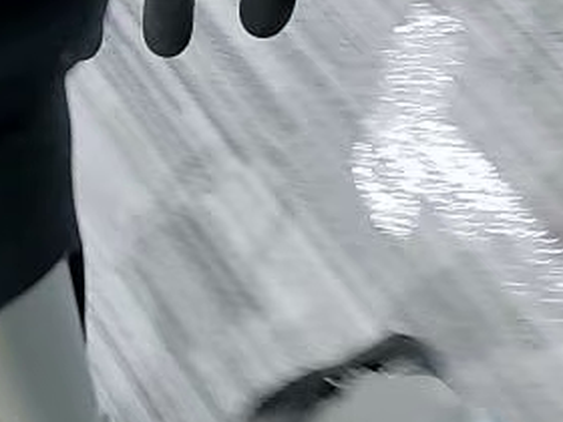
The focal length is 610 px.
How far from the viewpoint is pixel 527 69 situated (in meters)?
0.594

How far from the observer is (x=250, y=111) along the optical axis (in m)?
0.603

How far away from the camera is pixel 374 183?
592 mm

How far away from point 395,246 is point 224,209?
15.4 cm

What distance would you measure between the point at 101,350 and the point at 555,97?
46.8cm

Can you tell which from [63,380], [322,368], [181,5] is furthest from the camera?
[322,368]

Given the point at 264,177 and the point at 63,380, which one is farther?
the point at 264,177

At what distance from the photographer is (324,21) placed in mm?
606

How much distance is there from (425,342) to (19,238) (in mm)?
544

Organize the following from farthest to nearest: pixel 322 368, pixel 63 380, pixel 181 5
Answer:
1. pixel 322 368
2. pixel 181 5
3. pixel 63 380

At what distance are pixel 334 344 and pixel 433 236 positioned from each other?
128mm

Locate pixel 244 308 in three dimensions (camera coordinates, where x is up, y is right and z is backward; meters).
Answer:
(-0.090, -0.036, -0.585)

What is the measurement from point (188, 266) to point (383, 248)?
6.93 inches

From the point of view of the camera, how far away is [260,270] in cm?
58.9

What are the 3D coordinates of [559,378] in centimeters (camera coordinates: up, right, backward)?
(-13.1, 21.5, -57.7)

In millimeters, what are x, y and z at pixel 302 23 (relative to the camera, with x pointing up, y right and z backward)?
(184, 21, -606)

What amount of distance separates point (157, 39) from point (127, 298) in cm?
45.4

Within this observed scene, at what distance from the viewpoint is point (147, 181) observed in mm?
601

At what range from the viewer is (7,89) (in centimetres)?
5.5

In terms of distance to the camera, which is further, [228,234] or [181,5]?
[228,234]

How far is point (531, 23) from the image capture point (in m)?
0.596

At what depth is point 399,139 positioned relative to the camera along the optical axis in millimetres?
594

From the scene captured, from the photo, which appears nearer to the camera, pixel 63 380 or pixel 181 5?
pixel 63 380
